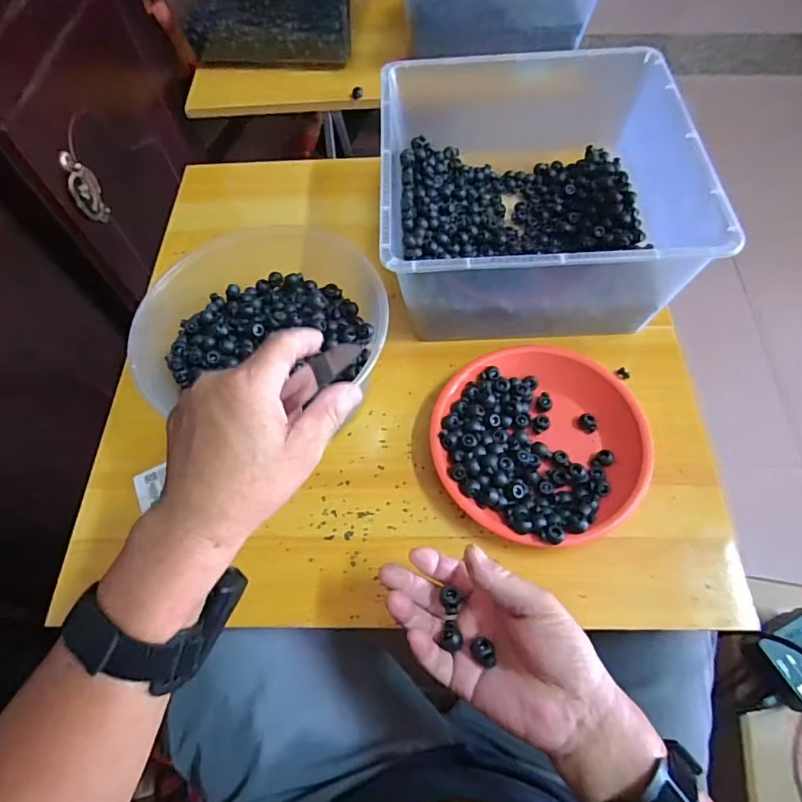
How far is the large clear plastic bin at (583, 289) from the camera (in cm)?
53.0
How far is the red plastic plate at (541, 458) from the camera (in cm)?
48.6
